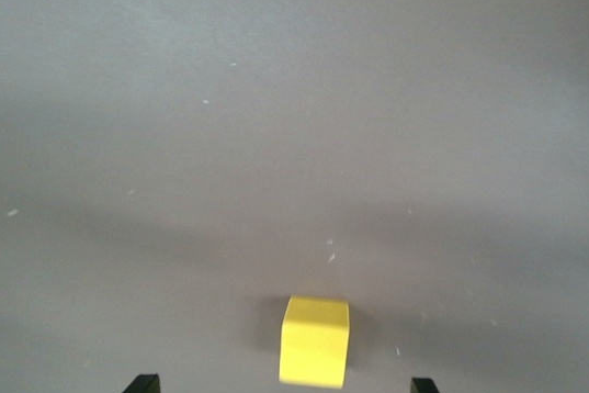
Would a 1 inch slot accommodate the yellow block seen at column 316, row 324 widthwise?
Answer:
nope
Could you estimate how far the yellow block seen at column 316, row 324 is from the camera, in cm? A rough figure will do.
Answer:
32 centimeters
